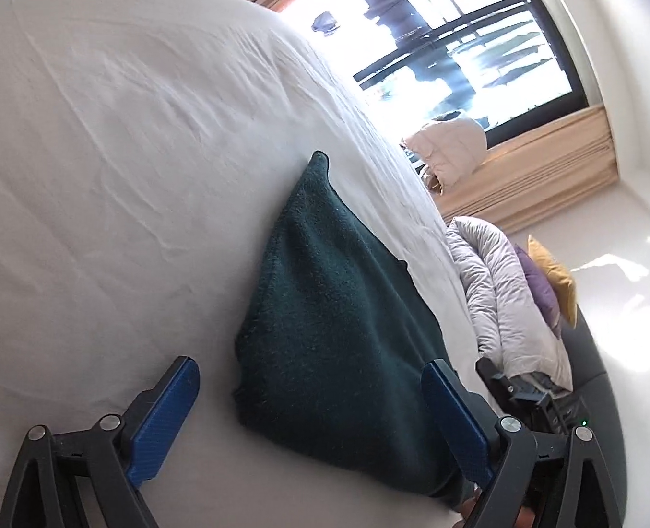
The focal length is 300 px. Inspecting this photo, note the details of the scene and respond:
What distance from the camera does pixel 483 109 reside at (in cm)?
253.3

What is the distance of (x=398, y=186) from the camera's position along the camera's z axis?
701 millimetres

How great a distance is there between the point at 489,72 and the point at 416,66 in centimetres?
80.3

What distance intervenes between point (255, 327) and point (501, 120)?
279.0cm

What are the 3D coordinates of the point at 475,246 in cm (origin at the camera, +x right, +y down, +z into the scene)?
(71.5, -9.0, 128.3)

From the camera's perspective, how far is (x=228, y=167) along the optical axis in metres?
0.17

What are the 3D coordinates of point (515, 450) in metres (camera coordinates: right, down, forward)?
(0.051, 0.047, 0.054)

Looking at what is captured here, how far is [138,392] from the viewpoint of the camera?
0.253 ft

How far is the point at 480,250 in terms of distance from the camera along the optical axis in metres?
1.25

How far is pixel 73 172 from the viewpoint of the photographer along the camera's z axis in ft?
0.26

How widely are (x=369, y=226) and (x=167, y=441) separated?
32.7 cm

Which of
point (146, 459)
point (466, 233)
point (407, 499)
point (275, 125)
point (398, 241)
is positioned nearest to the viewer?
point (146, 459)

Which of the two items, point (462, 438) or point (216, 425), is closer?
point (462, 438)

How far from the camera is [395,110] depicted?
9.608 feet

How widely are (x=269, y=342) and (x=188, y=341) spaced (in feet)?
0.12

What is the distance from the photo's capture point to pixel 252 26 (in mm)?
326

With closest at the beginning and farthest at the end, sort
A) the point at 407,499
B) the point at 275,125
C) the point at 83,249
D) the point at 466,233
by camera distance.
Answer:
the point at 83,249
the point at 407,499
the point at 275,125
the point at 466,233

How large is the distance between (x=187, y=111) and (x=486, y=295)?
121.4 centimetres

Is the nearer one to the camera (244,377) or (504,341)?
(244,377)

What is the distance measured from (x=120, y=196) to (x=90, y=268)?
0.04 meters

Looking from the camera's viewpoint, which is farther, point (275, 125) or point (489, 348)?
point (489, 348)

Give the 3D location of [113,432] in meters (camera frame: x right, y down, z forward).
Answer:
(-0.055, 0.044, 0.054)

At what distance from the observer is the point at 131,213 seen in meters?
0.10
